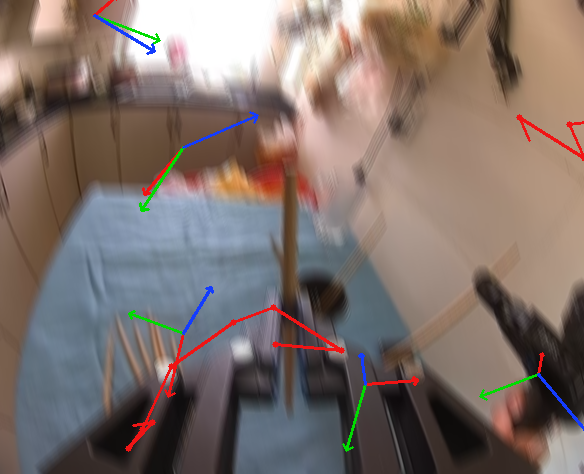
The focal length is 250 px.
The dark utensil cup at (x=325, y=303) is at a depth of 35.2 cm.
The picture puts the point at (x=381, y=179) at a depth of 70.9 cm.
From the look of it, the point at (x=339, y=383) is 6.8 cm from the camera.
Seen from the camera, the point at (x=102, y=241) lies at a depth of 38.2 cm.
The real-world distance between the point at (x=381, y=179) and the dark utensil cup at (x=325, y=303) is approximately 50.4 cm.
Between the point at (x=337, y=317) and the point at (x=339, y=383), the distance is 25.7 cm.
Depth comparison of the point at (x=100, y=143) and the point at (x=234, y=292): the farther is the point at (x=100, y=143).
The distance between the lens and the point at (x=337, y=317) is 31.4 cm.
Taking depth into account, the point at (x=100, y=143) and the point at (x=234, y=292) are 144.0 cm apart.
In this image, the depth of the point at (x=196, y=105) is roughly 118.3 cm.
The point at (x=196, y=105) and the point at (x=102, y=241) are 111.4 cm apart.
